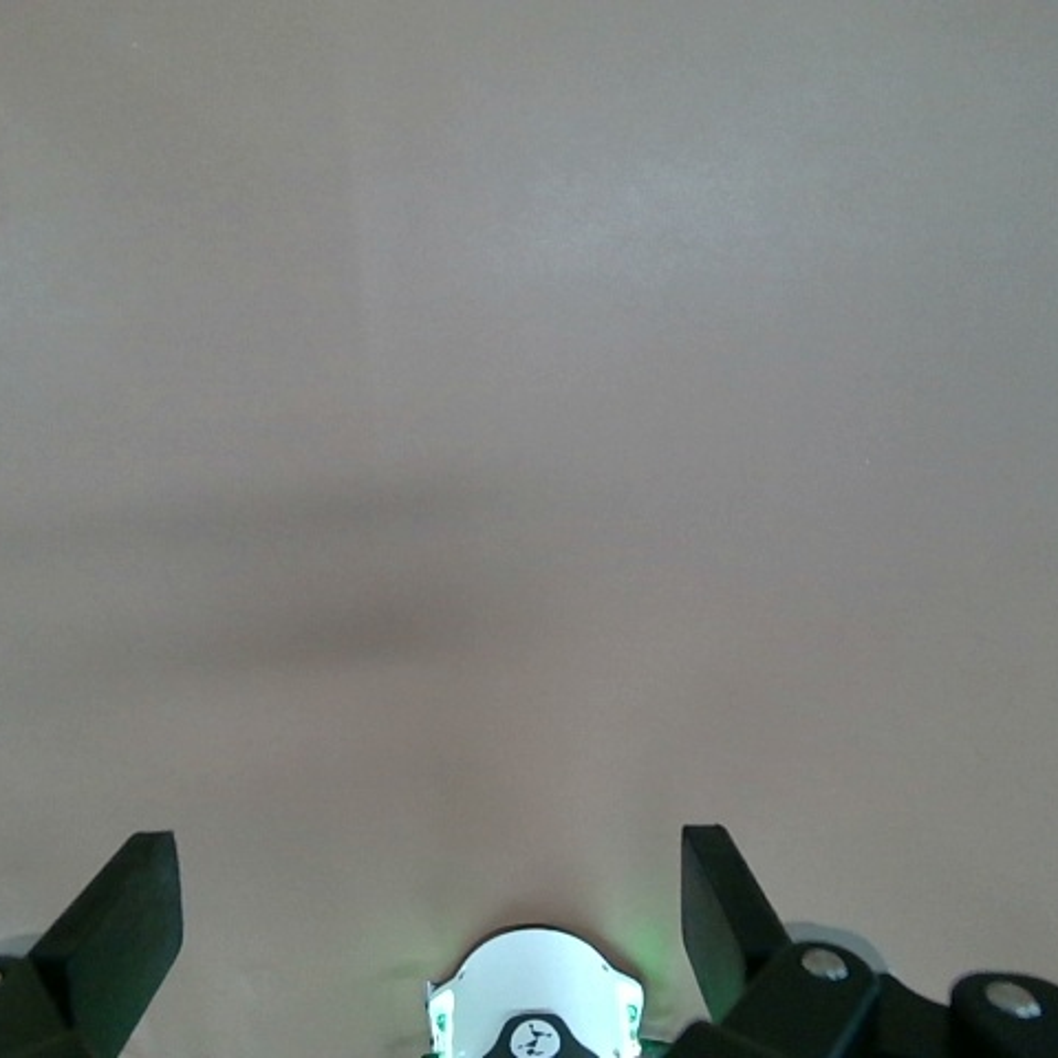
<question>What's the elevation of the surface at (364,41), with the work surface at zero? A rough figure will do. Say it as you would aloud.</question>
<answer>Zero centimetres</answer>
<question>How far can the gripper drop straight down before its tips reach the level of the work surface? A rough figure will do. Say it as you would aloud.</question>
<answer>Fifty centimetres</answer>
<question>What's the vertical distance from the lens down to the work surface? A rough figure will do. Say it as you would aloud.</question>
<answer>Sixty-four centimetres</answer>
